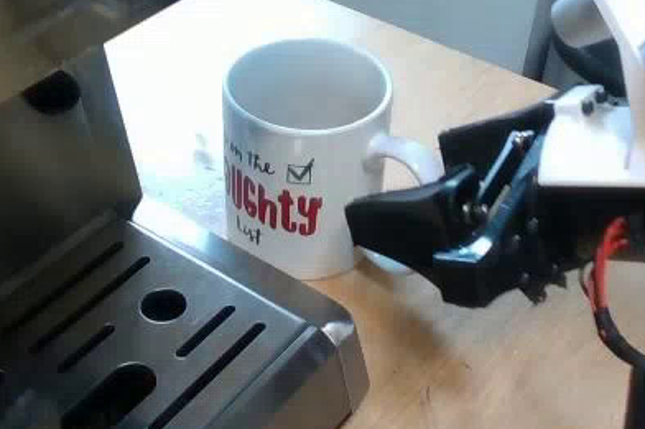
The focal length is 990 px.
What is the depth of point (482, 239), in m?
0.380
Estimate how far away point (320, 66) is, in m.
0.501
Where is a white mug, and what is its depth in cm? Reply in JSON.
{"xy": [306, 102], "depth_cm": 51.1}
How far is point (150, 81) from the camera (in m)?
0.628
